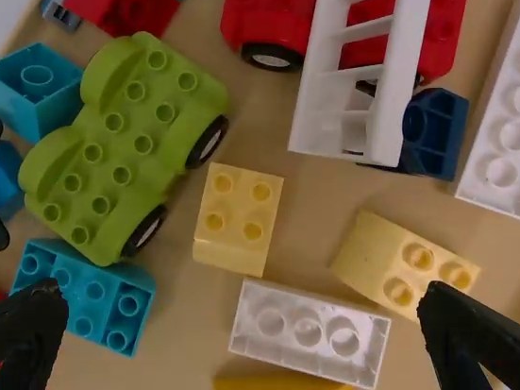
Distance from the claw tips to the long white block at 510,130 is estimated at 13.7 centimeters.
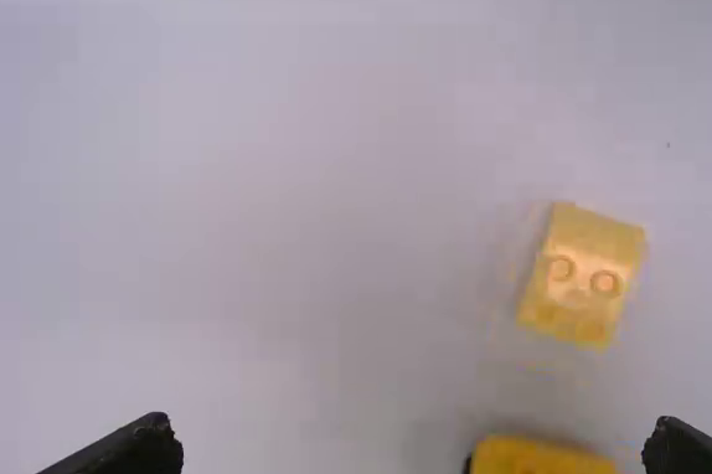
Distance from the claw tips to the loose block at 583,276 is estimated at 8.4 centimeters.
